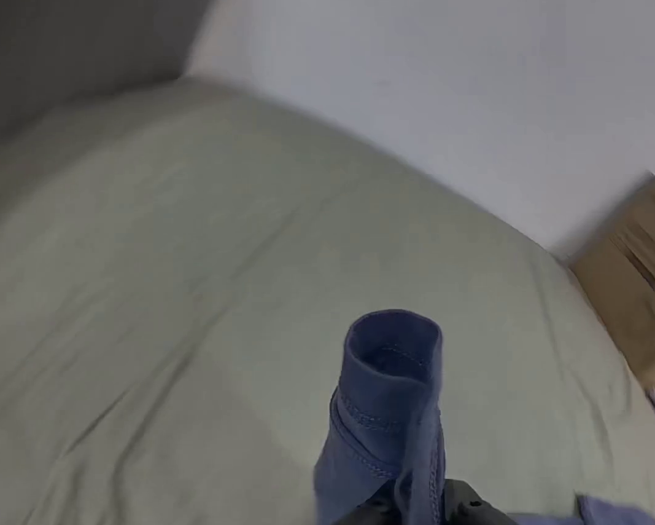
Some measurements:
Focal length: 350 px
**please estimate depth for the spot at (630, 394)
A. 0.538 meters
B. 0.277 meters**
A.

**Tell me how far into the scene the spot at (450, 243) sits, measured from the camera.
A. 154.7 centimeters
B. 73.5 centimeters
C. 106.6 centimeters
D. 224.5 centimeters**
B.

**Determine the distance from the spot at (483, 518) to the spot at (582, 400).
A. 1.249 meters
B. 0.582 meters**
B.

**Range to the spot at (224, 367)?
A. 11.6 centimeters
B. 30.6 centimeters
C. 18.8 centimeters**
B.

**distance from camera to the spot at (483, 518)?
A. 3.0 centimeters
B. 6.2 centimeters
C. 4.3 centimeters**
B.

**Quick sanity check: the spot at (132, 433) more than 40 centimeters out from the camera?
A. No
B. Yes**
A.

